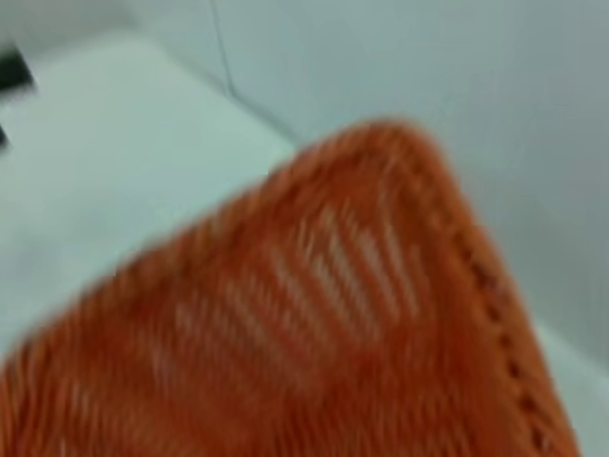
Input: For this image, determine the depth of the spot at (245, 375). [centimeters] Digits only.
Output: 42.5
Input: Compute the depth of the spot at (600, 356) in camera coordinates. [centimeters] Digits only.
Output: 43.5
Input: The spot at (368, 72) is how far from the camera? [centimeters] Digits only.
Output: 53.3
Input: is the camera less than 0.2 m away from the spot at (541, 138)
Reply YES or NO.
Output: NO
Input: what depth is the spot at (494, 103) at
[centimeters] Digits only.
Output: 44.0
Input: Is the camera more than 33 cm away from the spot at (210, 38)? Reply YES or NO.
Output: YES
